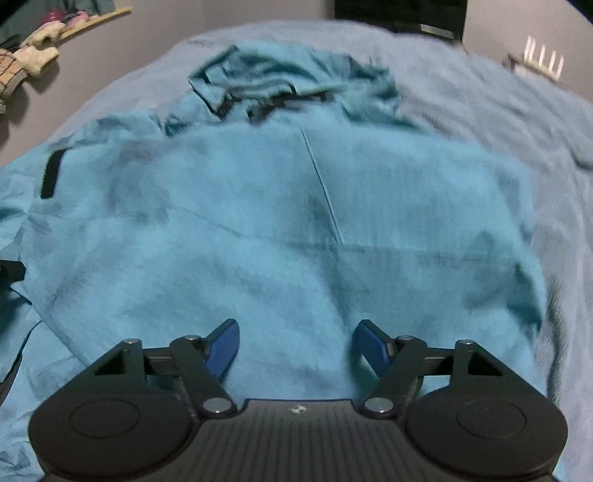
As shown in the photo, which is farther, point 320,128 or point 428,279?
point 320,128

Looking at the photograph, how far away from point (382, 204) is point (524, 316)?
0.128m

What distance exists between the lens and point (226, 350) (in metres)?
0.115

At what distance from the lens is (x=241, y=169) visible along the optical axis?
0.194 meters

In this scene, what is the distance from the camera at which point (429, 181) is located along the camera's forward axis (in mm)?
165

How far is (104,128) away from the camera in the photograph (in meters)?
0.293

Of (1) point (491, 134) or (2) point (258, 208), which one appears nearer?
(2) point (258, 208)

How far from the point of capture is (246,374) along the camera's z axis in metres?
0.128

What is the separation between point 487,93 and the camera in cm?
37.9

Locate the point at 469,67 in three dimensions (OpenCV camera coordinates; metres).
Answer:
(0.466, -0.511, 0.501)

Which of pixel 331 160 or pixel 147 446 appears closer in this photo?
pixel 147 446

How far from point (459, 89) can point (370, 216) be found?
0.413m

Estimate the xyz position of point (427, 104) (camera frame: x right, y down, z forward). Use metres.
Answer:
(0.189, -0.222, 0.324)

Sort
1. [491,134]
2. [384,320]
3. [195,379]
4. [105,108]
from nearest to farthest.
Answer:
[195,379] → [384,320] → [491,134] → [105,108]

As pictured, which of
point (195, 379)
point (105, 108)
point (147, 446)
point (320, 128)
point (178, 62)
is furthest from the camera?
point (178, 62)

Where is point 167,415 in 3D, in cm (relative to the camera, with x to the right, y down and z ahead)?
(-2.8, 3.5, 4.9)

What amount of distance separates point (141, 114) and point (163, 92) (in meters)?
0.167

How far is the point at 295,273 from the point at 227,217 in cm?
6.3

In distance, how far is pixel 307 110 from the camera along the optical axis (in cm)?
26.1

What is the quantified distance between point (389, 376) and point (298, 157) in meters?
0.159

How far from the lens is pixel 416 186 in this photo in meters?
0.166

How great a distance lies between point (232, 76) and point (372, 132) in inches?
13.77

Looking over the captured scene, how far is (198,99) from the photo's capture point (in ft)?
1.101
